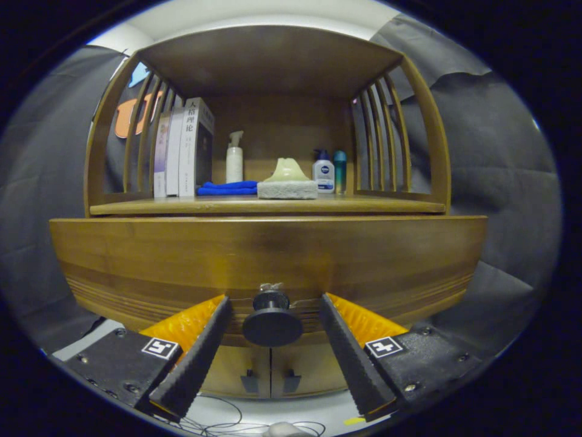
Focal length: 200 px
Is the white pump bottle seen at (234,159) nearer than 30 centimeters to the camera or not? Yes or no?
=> no
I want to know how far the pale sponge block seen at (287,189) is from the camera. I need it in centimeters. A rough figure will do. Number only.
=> 20
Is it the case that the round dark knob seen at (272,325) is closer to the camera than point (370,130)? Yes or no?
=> yes
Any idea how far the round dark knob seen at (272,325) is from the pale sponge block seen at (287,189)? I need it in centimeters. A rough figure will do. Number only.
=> 15
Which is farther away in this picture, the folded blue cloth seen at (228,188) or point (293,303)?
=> folded blue cloth seen at (228,188)
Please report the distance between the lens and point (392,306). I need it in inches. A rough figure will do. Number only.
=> 7
